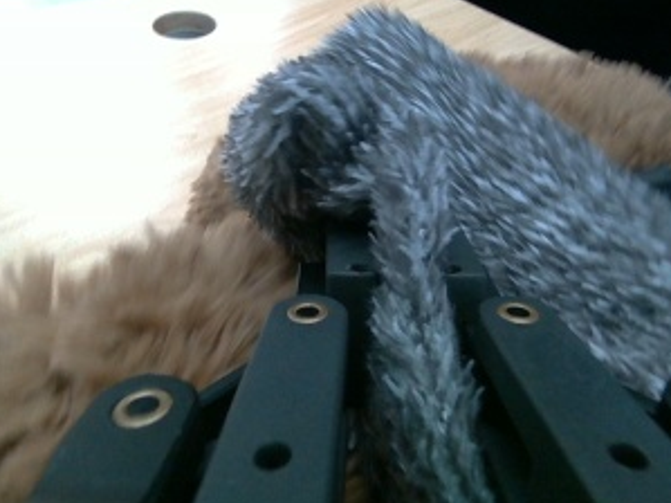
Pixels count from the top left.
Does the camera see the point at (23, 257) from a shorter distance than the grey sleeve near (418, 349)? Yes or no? no
